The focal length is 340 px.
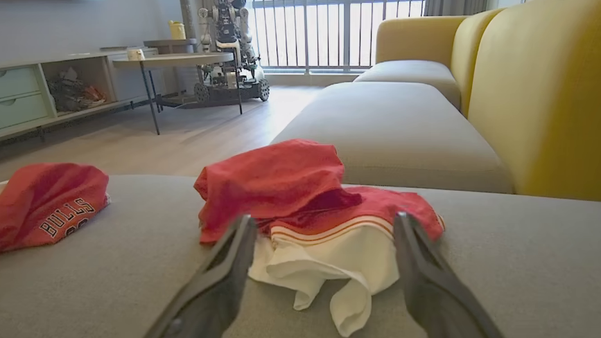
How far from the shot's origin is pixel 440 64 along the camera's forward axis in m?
2.45

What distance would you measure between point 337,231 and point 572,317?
0.20 m

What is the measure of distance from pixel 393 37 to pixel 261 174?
2.88 metres

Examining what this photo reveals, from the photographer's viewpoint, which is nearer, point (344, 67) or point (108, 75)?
point (108, 75)

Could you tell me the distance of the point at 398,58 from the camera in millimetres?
2906

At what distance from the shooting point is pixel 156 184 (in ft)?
1.85

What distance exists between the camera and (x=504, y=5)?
2.52 meters

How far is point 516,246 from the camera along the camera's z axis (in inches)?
13.25

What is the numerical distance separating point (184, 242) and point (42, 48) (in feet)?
9.23

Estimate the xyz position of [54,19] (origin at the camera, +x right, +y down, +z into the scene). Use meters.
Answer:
(-1.743, -1.057, 2.539)

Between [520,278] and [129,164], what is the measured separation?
1917 mm

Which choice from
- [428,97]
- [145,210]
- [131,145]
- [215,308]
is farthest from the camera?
[131,145]

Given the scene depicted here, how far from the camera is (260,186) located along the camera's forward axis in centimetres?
35.8

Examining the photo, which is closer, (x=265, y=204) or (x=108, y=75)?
(x=265, y=204)

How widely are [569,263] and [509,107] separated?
646 mm

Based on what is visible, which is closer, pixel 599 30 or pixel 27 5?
pixel 599 30

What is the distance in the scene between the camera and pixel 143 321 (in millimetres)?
283

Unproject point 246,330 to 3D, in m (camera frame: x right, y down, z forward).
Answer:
(-0.043, 0.128, 0.264)

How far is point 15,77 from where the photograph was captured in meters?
2.00

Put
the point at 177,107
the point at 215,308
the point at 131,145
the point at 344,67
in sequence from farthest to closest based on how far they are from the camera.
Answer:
1. the point at 344,67
2. the point at 177,107
3. the point at 131,145
4. the point at 215,308

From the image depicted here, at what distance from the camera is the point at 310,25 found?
4.18m

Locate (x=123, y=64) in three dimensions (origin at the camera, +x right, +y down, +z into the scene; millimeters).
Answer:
(-1176, -694, 2374)

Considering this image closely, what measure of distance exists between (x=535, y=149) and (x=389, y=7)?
11.978 ft
